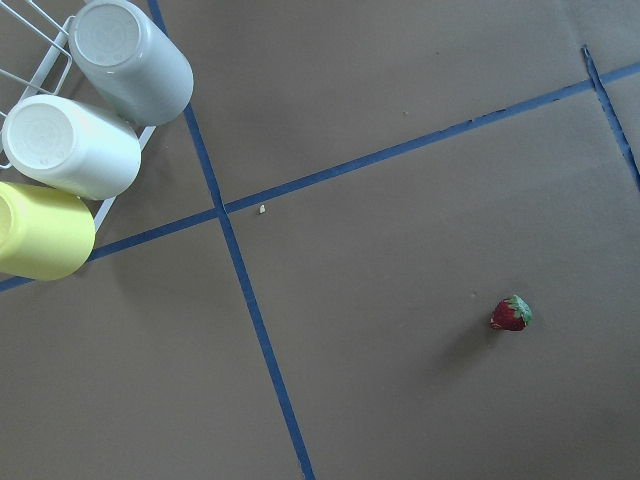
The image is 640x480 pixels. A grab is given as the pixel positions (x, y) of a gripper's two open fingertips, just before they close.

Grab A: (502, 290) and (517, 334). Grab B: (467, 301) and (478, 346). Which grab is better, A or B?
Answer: A

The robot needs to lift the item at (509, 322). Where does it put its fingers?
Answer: [[503, 340], [509, 284]]

